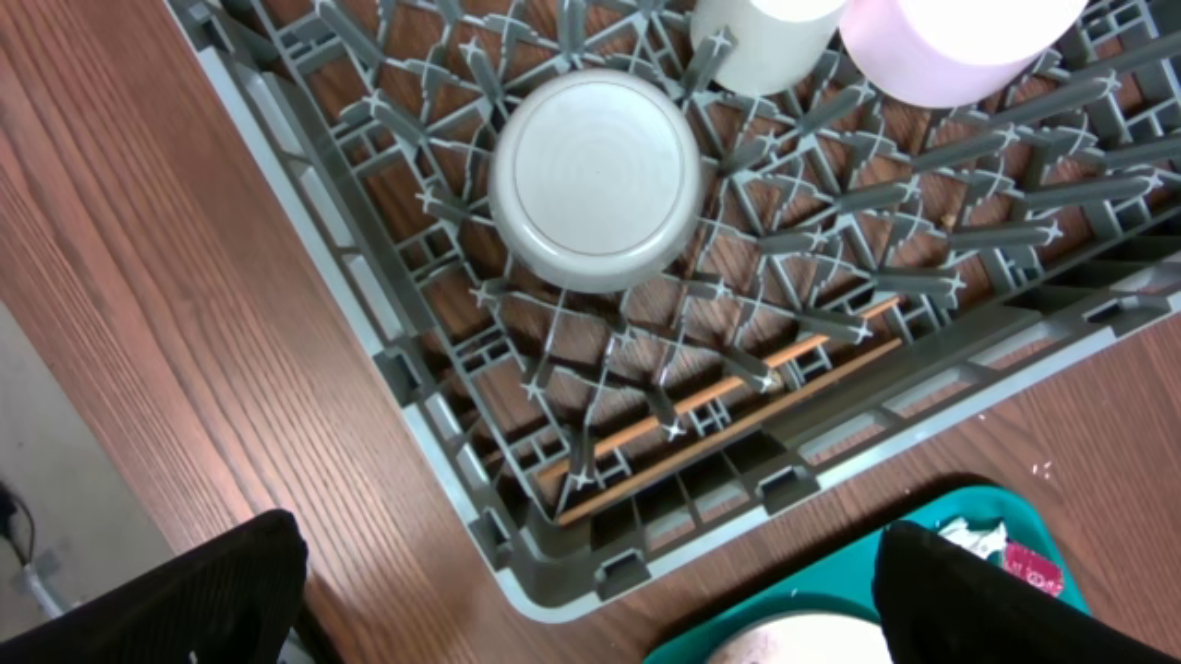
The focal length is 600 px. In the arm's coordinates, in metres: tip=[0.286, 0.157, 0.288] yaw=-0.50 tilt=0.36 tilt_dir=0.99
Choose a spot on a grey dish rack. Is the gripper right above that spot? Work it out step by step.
Grey dish rack: pixel (1067, 297)
Going straight down, the gripper lands at: (577, 342)
Gap right in the picture ≈ 0.274 m
Gap up in the picture ≈ 0.032 m
Picture right, in the arm's axes = (cos(yaw), sin(yaw)) = (cos(-0.50), sin(-0.50)) = (0.878, -0.479)
Picture up, in the arm's axes = (-sin(yaw), cos(yaw)) = (0.479, 0.878)
Move = gap right * picture right + gap up * picture up = 0.274 * (0.878, -0.479) + 0.032 * (0.479, 0.878) = (0.256, -0.103) m
Goal = tip + move = (0.286, 0.157) + (0.256, -0.103) = (0.542, 0.054) m
Length of the move = sqrt(0.256^2 + (-0.103)^2) = 0.276 m
Lined up (within 0.02 m)? 0.276 >= 0.02, so no
